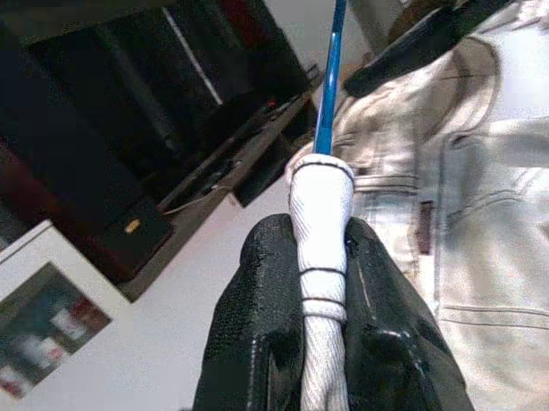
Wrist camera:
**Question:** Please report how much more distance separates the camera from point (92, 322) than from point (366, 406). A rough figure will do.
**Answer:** approximately 900 millimetres

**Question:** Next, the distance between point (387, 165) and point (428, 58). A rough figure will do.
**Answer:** approximately 80 millimetres

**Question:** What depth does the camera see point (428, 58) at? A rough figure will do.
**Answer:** approximately 215 millimetres

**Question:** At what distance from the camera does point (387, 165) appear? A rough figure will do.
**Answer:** approximately 270 millimetres

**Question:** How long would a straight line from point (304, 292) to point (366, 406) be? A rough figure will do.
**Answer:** approximately 21 millimetres

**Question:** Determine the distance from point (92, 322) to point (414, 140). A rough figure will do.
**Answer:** approximately 970 millimetres

